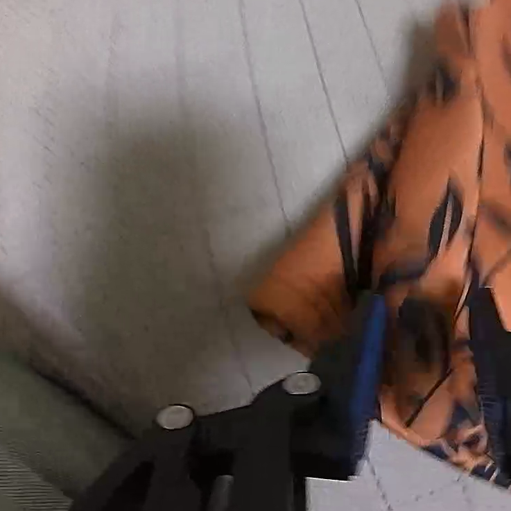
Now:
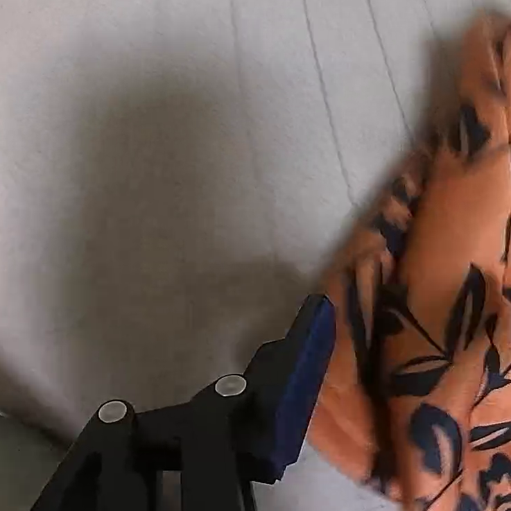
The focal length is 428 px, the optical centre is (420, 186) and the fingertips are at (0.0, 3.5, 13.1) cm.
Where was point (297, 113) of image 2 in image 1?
[294, 82]
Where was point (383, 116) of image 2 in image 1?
[369, 83]
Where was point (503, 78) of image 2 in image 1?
[472, 46]
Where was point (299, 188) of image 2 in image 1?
[296, 139]
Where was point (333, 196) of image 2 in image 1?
[326, 144]
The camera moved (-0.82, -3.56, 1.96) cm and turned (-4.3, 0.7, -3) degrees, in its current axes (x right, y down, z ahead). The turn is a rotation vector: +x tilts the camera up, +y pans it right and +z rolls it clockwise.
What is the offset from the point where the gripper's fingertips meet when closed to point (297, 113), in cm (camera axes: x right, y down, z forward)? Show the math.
Match in image 1: (294, 82)
Lens distortion: small
With the camera's turn undone = (294, 82) rotated by (4.3, -0.7, 3) degrees = (292, 40)
Shift in y = 40 − 113 = -73 px
Pixels from centre = 40 − 186 = -146 px
Depth = (focal length × move down − pixels from centre × move ahead) / shift = (428 × (-3.56) − (-146) × 1.96) / (-73) = (-1523.68 − (-286.16)) / (-73) = -1237.52 / (-73) = 17.0 cm
Right of the camera ≈ -5.1 cm
Down from the camera ≈ -3.0 cm
From the fingertips = (right, down, depth) − fingertips = (-5.1, -3.0, 17.0) − (0.0, 3.5, 13.1) = (-5.1, -6.5, 3.9) cm
If I closed now, would that point be between the fingertips? no
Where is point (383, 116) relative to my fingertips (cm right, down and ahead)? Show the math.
Match in image 1: (369, 83)
Lens distortion: small
With the camera's turn undone = (369, 83) rotated by (4.3, -0.7, 3) degrees = (369, 45)
Shift in y = 45 − 116 = -71 px
Pixels from centre = 45 − 186 = -141 px
Depth = (focal length × move down − pixels from centre × move ahead) / shift = (428 × (-3.56) − (-141) × 1.96) / (-71) = (-1523.68 − (-276.36)) / (-71) = -1247.32 / (-71) = 17.6 cm
Right of the camera = (x − centre x) × depth / focal length = (383 − 420) × 17.6 / 428 = -1.5 cm
Down from the camera = (y − centre y) × depth / focal length = (116 − 186) × 17.6 / 428 = -2.9 cm
From the fingertips = (right, down, depth) − fingertips = (-1.5, -2.9, 17.6) − (0.0, 3.5, 13.1) = (-1.5, -6.4, 4.5) cm
If I closed now, would that point be between the fingertips? no
